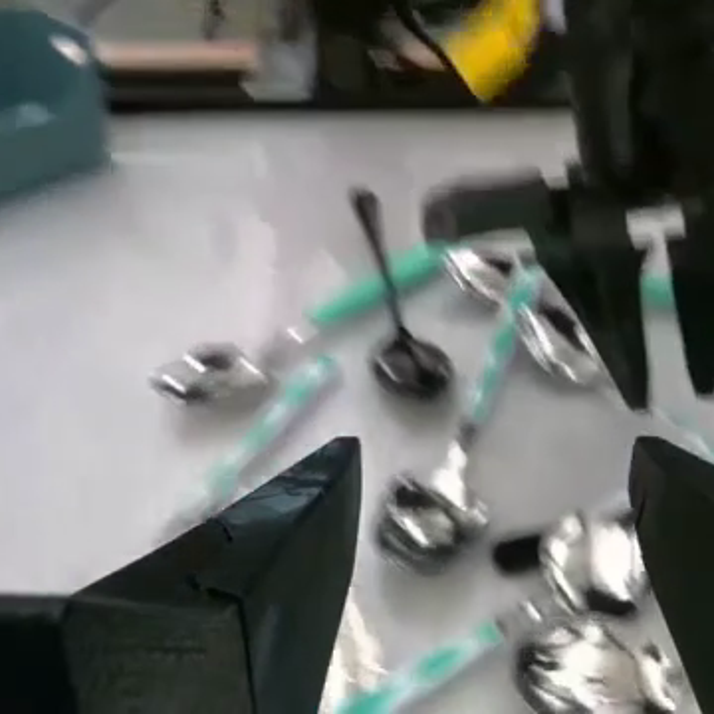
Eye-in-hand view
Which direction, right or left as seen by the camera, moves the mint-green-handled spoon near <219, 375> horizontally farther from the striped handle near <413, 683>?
left
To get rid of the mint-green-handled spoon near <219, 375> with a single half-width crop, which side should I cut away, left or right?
left
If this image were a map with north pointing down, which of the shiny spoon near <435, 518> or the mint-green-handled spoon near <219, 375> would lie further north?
the shiny spoon
